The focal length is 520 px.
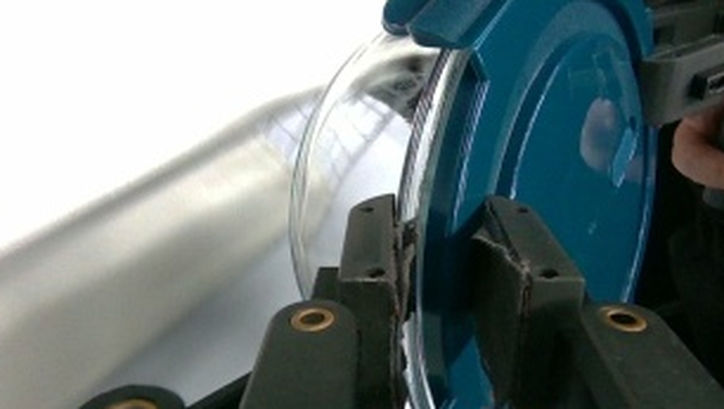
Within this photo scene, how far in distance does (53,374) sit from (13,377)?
0.056ft

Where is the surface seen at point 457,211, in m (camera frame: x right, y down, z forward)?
(0.018, 0.001, 0.095)

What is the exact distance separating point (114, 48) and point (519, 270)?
1.462 ft

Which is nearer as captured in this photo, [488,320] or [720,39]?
[488,320]

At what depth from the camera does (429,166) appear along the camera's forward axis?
95 mm

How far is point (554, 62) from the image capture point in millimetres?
130

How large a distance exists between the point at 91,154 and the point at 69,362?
0.142 metres

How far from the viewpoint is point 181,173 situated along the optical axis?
37.8 cm

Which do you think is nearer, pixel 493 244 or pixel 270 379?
pixel 270 379

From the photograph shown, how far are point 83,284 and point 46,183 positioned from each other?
0.073 metres

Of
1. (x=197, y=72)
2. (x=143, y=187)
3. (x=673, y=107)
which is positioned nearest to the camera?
(x=673, y=107)

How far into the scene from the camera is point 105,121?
0.373m

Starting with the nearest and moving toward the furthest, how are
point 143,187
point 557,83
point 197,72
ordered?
point 557,83 < point 143,187 < point 197,72

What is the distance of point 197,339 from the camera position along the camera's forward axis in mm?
330

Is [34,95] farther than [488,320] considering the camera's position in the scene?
Yes

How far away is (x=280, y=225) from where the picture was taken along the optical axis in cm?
39.4

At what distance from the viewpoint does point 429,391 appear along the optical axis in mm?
97

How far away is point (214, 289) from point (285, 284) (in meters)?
0.058

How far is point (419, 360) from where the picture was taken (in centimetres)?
9.6

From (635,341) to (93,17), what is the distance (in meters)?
0.492

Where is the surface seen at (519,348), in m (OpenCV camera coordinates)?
(0.024, 0.022, 0.075)

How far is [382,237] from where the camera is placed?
90 mm

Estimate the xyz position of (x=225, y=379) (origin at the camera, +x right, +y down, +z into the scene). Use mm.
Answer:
(-85, 110, 323)
